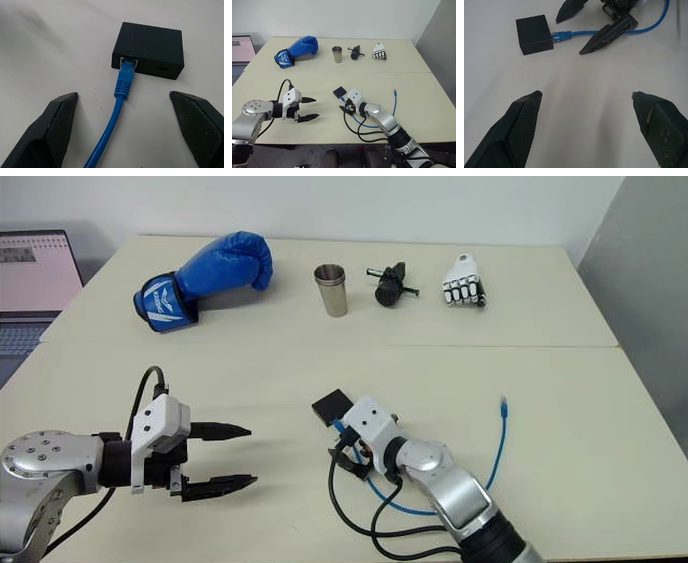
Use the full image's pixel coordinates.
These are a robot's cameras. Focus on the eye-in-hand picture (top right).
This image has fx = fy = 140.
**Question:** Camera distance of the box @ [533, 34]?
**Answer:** 0.192 m

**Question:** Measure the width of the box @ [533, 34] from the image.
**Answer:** 0.044 m

